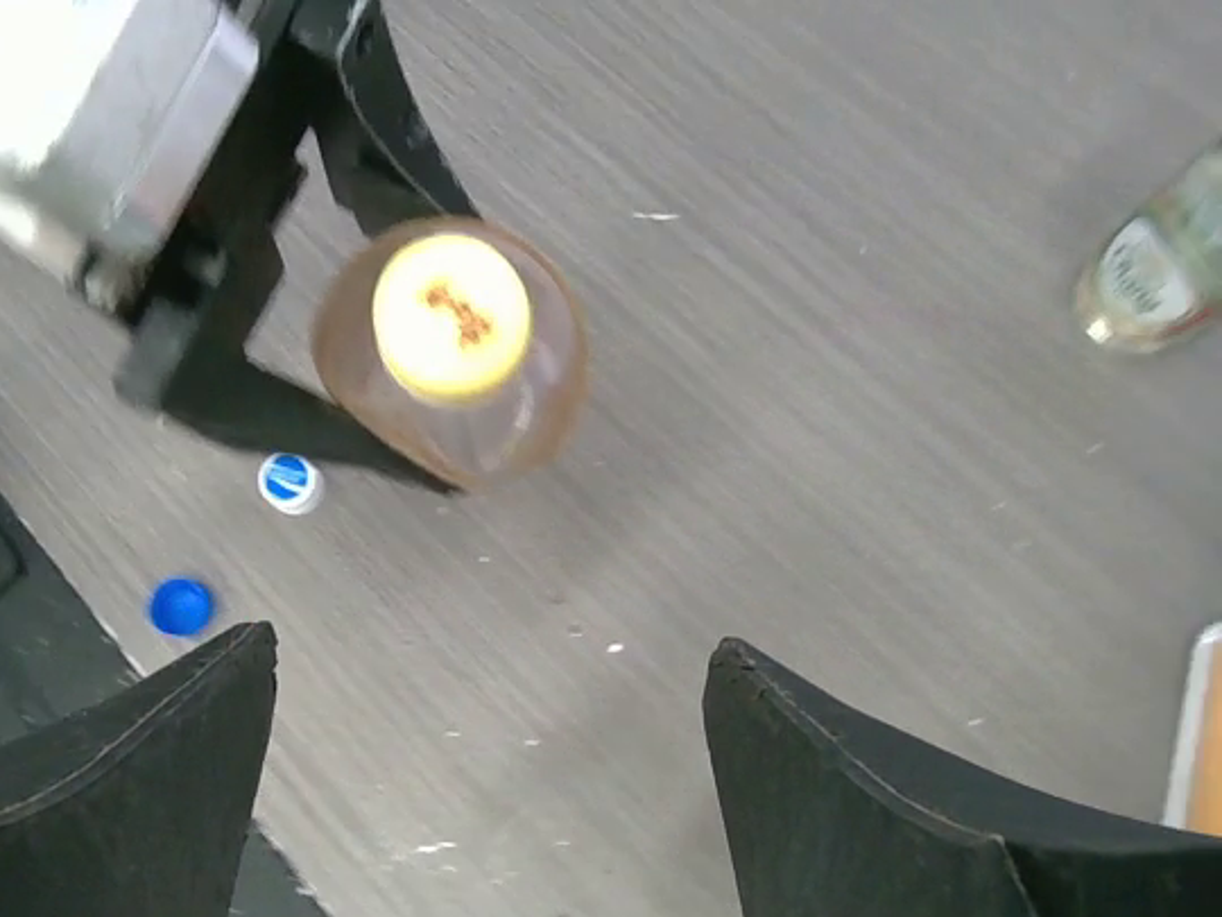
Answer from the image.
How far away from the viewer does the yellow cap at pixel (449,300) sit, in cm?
16.5 cm.
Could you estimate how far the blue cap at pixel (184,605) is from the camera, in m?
0.459 m.
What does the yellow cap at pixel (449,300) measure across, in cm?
2.9 cm.
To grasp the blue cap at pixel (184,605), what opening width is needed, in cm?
3.4 cm.
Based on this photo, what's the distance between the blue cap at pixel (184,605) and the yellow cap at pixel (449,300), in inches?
13.5 in.
